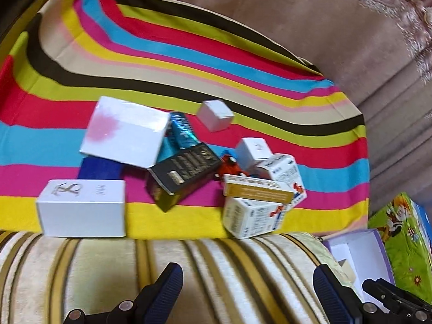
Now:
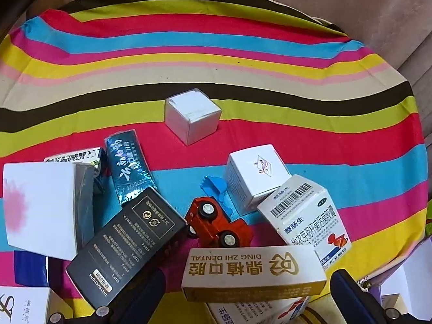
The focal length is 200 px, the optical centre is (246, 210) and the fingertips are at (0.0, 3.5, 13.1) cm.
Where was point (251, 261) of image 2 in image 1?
[257, 180]
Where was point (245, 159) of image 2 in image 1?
[250, 142]
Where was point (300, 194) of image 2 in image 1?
[279, 158]
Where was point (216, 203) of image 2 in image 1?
[235, 160]
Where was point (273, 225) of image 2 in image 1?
[266, 169]
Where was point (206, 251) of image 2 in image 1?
[235, 175]
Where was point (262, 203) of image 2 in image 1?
[259, 164]
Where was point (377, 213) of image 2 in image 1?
[326, 199]
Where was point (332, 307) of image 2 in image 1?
[298, 234]
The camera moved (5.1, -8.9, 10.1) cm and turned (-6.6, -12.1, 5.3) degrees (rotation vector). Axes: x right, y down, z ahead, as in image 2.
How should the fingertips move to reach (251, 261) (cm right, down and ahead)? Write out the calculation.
In image 1: (257, 180)
Lens distortion: small
With the camera's turn undone = (257, 180) rotated by (6.6, 12.1, -5.3) degrees = (297, 151)
Shift in y = 151 - 261 = -110 px
Pixels from centre = 151 - 210 = -59 px
Depth = (focal length · move down - pixels from centre · move ahead) / shift = (200 · (-8.9) - (-59) · 10.1) / (-110) = (-1780 - (-595.9)) / (-110) = -1184.1 / (-110) = 10.8 cm
Right of the camera = (x - centre x) · depth / focal length = (251 - 246) · 10.8 / 200 = 0.3 cm
Down from the camera = (y - centre y) · depth / focal length = (261 - 210) · 10.8 / 200 = 2.8 cm
Offset = (right, down, depth) - fingertips = (0.3, 2.8, 10.8) - (0.0, 3.5, 13.1) = (0.3, -0.7, -2.3) cm
Would the fingertips close on that exact spot? maybe
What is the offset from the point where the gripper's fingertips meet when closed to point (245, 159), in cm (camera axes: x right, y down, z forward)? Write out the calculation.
In image 1: (250, 142)
Lens distortion: too large to triangulate
Depth ≈ 14.9 cm
Right of the camera = (x - centre x) · depth / focal length = (245 - 246) · 14.9 / 200 = -0.1 cm
Down from the camera = (y - centre y) · depth / focal length = (159 - 210) · 14.9 / 200 = -3.8 cm
Offset = (right, down, depth) - fingertips = (-0.1, -3.8, 14.9) - (0.0, 3.5, 13.1) = (-0.1, -7.3, 1.8) cm
Would the fingertips close on that exact spot? no
